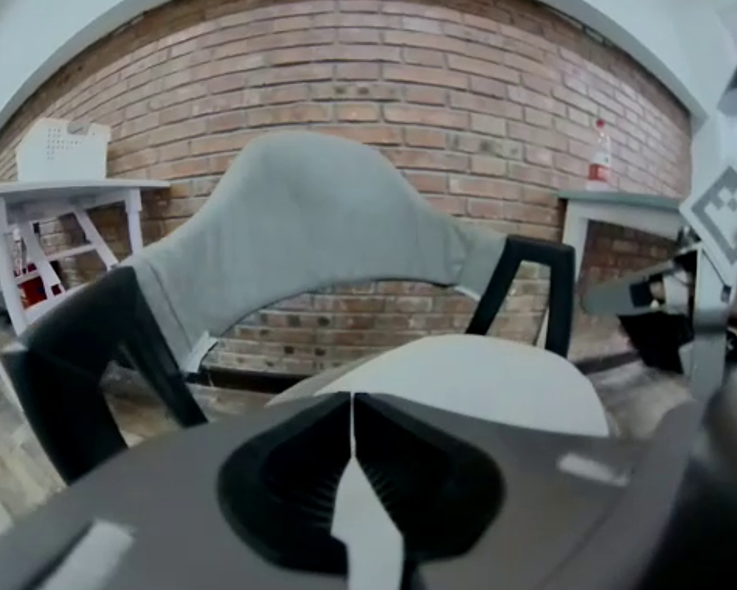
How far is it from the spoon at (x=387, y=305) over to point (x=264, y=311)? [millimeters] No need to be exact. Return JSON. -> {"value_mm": null}
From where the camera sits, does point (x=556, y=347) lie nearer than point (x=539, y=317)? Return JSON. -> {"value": true}
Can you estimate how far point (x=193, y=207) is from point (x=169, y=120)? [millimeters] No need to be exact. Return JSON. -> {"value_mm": 296}
